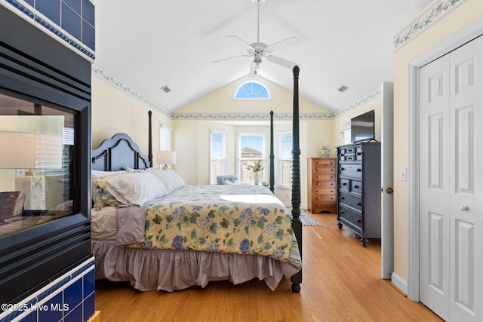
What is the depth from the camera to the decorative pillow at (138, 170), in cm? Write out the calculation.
Edges: (125, 167), (154, 169)
Actual size across the view ≈ 38.7 cm
Apparent size = √((154 − 125)² + (169 − 167)²) = 29 px
Focal length ≈ 250 px
Depth = focal length × actual size / apparent size = 250 × 38.7 / 29 = 333.6 cm
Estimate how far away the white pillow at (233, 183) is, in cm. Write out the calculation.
Edges: (224, 182), (240, 183)
Actual size across the view ≈ 35.5 cm
Apparent size = √((240 − 224)² + (183 − 182)²) = 16 px
Depth = focal length × actual size / apparent size = 250 × 35.5 / 16 = 554.7 cm
